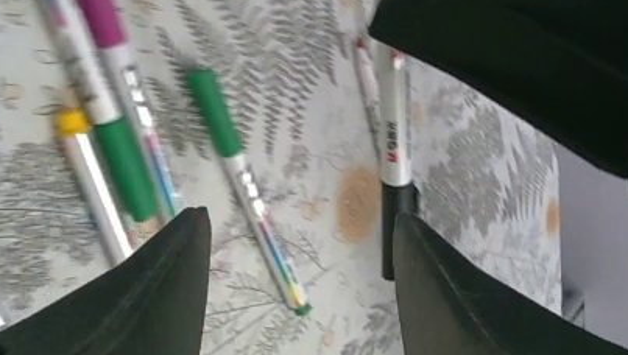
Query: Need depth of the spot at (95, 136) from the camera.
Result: 244 millimeters.
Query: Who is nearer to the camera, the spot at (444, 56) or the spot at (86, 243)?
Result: The spot at (444, 56).
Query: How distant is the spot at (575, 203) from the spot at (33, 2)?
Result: 673 millimeters.
